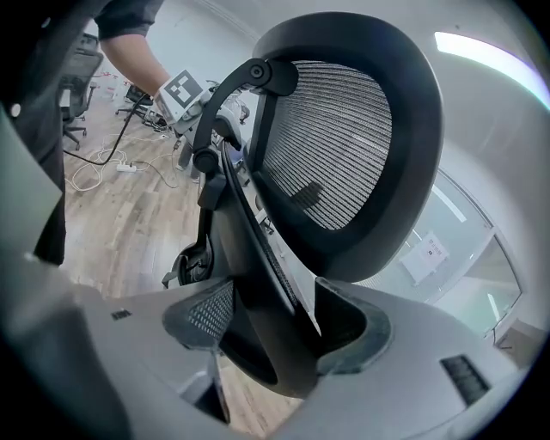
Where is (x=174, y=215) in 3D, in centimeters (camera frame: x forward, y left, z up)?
(98.2, 91.1, 2.1)

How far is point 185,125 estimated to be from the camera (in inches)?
8.46

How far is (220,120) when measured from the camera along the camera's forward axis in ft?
0.731

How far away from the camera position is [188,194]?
1248mm

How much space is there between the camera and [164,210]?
3.053 feet

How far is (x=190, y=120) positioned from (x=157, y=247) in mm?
939

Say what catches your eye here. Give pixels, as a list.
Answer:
- mesh [343, 137]

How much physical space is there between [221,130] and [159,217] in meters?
1.064

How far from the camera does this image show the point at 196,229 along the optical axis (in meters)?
1.055

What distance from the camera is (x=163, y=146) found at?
4.591ft

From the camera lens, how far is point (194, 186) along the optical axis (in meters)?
1.383

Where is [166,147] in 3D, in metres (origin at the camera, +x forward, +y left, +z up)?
(1.435, 1.642, 1.043)

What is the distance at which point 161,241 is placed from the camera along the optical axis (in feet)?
2.518
